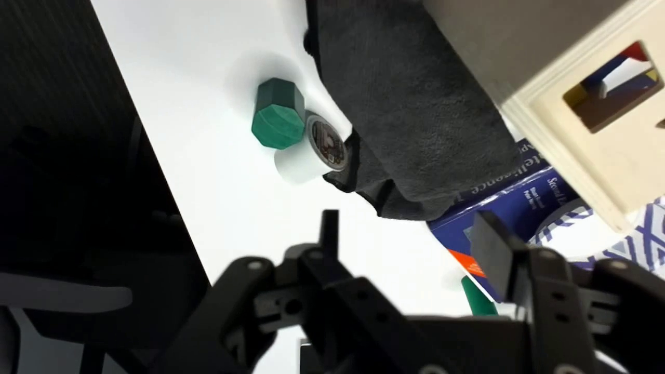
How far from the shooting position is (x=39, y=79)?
1078 millimetres

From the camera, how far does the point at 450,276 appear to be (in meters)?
0.511

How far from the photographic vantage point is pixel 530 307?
9.2 centimetres

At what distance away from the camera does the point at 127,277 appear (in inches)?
35.87

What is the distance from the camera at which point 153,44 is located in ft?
0.903

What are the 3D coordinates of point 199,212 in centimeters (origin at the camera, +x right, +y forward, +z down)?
(-14.0, 39.6, 2.5)

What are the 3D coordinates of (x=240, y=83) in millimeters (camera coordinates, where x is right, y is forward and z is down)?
(-74, 300, -83)

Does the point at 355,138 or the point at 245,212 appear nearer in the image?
the point at 355,138

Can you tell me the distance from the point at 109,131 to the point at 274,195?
1051 millimetres

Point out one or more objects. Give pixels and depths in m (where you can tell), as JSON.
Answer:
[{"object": "dark grey towel", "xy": [410, 98]}, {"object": "white cylinder", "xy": [311, 150], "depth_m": 0.296}]

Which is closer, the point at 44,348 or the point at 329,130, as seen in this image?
the point at 329,130

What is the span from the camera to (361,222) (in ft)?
1.390

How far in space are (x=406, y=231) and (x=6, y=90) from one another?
1255 mm

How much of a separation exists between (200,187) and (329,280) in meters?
0.298

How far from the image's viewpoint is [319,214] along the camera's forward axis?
41.0 centimetres

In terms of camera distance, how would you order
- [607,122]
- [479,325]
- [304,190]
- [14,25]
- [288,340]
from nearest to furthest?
[479,325] → [607,122] → [304,190] → [288,340] → [14,25]

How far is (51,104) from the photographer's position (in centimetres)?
112.7

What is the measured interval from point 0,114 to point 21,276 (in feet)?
2.453
